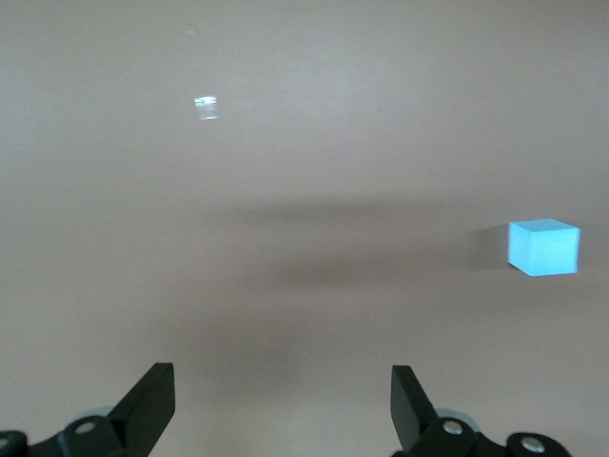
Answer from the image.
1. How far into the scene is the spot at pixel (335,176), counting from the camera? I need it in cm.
51.6 cm
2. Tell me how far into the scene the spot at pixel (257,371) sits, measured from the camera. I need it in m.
0.600 m
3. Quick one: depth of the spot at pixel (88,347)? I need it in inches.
23.4 in
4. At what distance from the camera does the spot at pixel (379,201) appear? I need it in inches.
20.6 in
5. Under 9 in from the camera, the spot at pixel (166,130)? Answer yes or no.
No
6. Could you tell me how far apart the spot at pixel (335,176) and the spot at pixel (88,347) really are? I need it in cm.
48.3 cm
